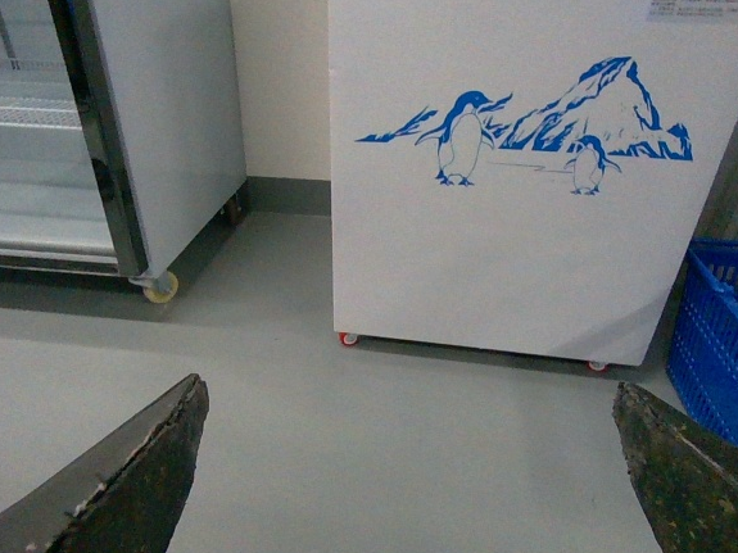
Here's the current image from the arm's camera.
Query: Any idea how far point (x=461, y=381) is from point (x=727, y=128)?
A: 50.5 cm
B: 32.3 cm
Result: A
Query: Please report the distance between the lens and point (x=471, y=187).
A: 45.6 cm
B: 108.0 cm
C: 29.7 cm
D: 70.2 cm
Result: D
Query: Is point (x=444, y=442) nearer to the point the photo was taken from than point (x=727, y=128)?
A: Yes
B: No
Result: B
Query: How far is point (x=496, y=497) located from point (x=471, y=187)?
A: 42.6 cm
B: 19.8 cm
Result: A
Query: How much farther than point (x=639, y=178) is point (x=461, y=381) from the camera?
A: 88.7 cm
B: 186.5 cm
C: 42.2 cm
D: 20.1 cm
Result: D
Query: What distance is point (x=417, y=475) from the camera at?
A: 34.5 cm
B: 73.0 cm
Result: B
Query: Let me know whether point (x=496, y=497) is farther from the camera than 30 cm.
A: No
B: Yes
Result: B
